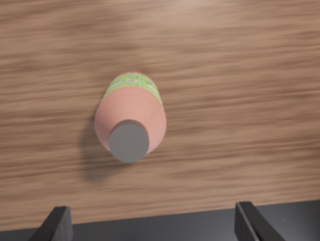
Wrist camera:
nearest to cam (pixel (x=277, y=184)|the bottle near (x=130, y=112)) - the bottle near (x=130, y=112)
pixel (x=317, y=81) depth estimate - 15.6 inches
pixel (x=24, y=153) depth estimate - 15.7 inches
farther item, pixel (x=312, y=220) vs pixel (x=56, y=50) - pixel (x=312, y=220)
camera range to pixel (x=267, y=97) - 15.7 inches
depth to pixel (x=154, y=151) - 16.1 inches
